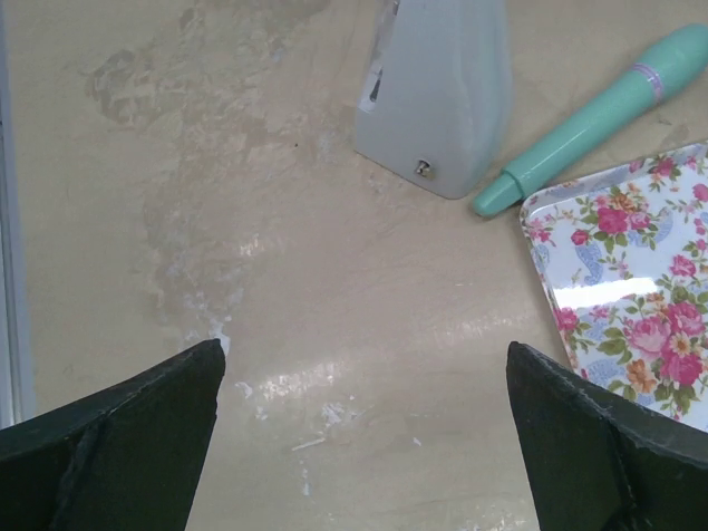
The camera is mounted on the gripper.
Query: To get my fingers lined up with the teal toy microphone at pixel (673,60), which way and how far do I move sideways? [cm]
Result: Right by 23.5 cm
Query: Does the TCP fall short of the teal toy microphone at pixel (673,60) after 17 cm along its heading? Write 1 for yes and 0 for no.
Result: 1
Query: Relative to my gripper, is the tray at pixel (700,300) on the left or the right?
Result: Right
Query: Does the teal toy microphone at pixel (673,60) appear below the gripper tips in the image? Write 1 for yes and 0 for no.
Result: 0
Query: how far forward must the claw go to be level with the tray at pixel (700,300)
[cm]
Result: Around 14.9 cm
